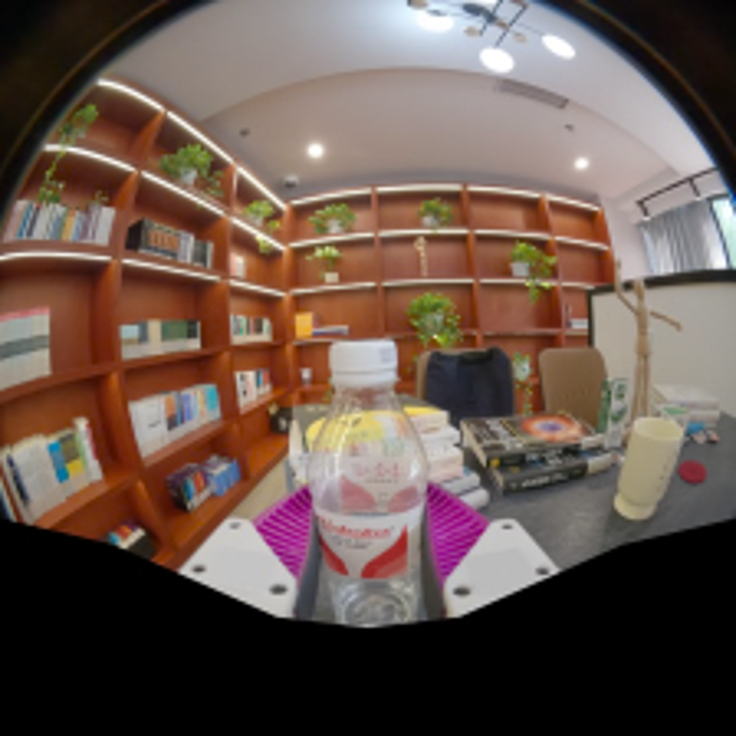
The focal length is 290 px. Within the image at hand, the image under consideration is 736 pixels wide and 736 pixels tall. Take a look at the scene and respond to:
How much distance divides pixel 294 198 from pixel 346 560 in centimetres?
280.2

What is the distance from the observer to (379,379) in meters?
0.122

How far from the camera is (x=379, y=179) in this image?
2214mm

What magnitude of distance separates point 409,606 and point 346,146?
240.8 centimetres

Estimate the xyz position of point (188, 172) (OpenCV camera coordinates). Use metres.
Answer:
(-0.962, -1.038, 1.014)

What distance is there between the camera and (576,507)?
0.262 meters

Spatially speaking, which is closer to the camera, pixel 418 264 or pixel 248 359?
pixel 248 359

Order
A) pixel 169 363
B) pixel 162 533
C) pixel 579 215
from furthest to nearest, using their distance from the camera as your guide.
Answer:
pixel 579 215 > pixel 169 363 > pixel 162 533

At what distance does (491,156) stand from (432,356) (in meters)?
1.958

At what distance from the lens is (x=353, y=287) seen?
2372mm

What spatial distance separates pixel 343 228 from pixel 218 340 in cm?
140.6

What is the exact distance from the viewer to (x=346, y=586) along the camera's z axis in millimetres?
123

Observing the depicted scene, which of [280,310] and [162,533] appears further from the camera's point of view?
[280,310]

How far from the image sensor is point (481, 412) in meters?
0.956

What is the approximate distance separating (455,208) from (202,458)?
283.3 cm

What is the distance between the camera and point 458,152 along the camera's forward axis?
5.679ft

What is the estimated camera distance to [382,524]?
11.3 cm

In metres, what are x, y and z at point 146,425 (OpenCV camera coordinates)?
(-1.043, 0.274, 1.016)

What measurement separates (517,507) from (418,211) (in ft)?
8.326

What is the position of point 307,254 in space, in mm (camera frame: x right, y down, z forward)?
(-577, -1049, 2502)

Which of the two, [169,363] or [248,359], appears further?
[248,359]

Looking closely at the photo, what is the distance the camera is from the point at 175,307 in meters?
1.414

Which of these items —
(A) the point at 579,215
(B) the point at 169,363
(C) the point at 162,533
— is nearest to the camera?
(C) the point at 162,533
